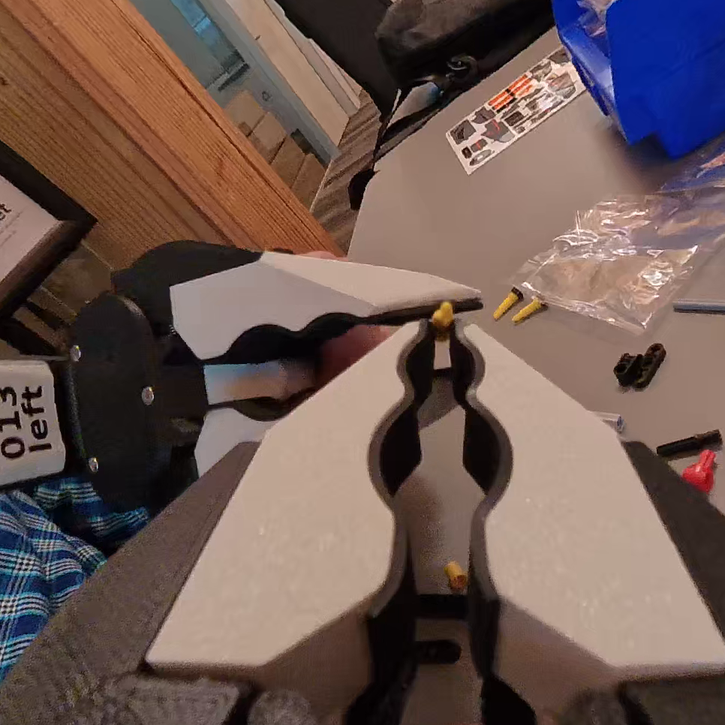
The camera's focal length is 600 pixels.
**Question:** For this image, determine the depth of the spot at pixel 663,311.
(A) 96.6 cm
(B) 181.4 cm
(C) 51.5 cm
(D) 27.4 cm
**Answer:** D

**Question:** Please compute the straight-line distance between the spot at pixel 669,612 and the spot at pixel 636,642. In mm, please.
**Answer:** 6 mm

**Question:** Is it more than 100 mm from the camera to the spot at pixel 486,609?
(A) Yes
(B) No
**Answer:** B

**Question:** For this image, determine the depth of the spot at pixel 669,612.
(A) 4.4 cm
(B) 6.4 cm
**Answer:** B

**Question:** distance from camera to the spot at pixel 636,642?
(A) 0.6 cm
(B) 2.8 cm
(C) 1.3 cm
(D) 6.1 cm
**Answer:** D

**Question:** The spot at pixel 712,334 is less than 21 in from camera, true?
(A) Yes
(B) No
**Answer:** A

